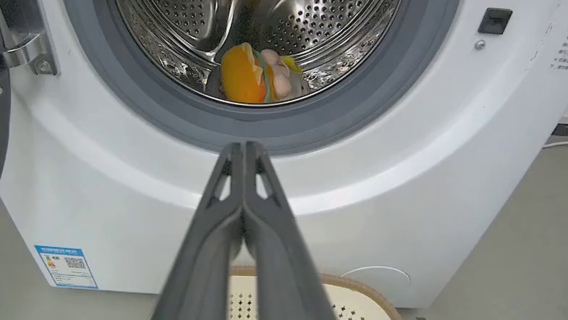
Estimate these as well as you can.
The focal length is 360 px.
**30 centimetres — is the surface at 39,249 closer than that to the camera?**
No.

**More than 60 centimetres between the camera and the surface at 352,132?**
No.

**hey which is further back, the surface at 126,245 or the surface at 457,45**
surface at 126,245

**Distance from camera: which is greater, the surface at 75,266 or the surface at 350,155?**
surface at 75,266

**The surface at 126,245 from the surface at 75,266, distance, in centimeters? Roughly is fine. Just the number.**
10

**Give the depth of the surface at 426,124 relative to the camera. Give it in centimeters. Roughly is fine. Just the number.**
38

